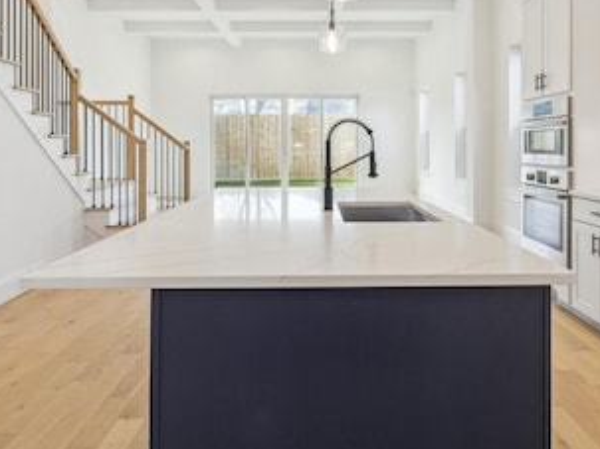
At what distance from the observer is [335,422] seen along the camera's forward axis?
1521mm

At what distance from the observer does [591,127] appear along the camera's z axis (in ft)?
11.7

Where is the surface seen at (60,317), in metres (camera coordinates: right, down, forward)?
(-1.67, 0.63, 4.14)

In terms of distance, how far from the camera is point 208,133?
431 inches

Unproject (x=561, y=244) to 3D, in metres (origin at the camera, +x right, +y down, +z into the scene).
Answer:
(1.76, 0.12, 3.75)

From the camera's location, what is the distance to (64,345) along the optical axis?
361 cm

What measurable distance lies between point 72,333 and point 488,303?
3100 millimetres

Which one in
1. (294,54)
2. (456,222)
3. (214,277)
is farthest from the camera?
(294,54)

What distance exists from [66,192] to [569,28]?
173 inches

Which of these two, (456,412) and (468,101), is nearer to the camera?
(456,412)

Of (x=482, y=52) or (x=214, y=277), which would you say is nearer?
(x=214, y=277)

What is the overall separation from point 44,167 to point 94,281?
3921 millimetres

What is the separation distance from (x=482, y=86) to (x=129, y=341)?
522 centimetres

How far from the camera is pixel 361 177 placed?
1104 cm

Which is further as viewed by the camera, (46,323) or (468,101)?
(468,101)

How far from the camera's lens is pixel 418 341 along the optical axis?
58.3 inches

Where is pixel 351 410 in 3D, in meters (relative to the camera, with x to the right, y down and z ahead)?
(0.14, 0.47, 1.52)

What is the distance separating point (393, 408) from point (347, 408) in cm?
12

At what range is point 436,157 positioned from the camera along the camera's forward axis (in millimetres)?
9639

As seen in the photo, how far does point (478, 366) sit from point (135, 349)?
2518 millimetres

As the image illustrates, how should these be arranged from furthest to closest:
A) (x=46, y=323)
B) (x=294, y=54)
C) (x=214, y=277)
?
1. (x=294, y=54)
2. (x=46, y=323)
3. (x=214, y=277)

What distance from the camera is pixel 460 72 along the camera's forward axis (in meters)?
7.82

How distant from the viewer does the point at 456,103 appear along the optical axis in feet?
26.5
